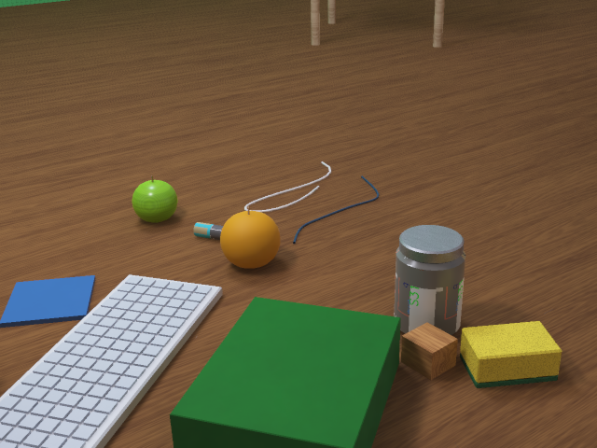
distance from camera to the jar seen at (429, 278) in meters? Tell me briefly.
The jar seen at (429, 278) sits 0.781 meters from the camera.
The spot at pixel (78, 286) farther than the spot at pixel (230, 396) by in meters? Answer in a sentence.
Measured from the camera, the spot at pixel (78, 286) sits behind the spot at pixel (230, 396) by 0.295 meters.
Compute the depth of the spot at pixel (467, 273) in camera coordinates. Measure in meters. Tell me briefly.
The spot at pixel (467, 273) sits 0.957 meters from the camera.
If I drew a straight line from the sponge seen at (509, 354) to the jar seen at (429, 278), how long would it be in meters? Answer in a sentence.
The sponge seen at (509, 354) and the jar seen at (429, 278) are 0.114 meters apart.
